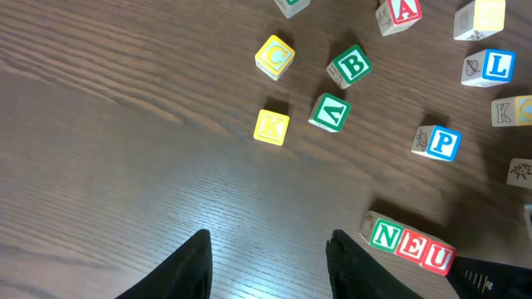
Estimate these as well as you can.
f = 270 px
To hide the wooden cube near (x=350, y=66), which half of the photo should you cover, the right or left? Right.
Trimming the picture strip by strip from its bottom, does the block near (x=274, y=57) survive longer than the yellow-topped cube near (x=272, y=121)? Yes.
